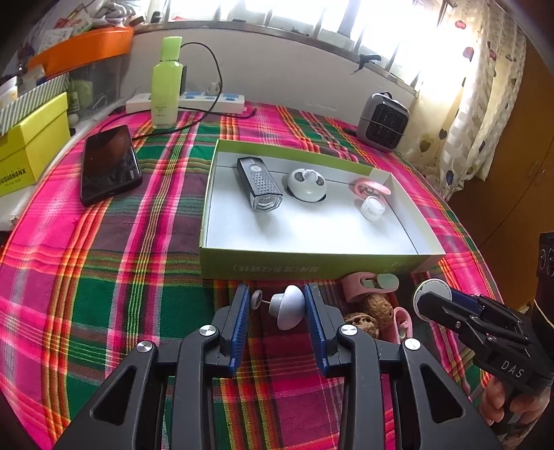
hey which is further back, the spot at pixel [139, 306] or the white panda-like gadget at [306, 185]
The white panda-like gadget at [306, 185].
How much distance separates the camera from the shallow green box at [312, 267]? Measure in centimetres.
Around 15 centimetres.
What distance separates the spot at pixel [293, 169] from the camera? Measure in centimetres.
Around 25 centimetres.
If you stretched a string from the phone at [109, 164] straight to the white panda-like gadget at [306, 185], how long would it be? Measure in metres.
Around 0.23 metres.
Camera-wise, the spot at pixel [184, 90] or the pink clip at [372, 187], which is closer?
The pink clip at [372, 187].
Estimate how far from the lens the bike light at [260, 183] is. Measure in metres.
Around 0.19 metres.
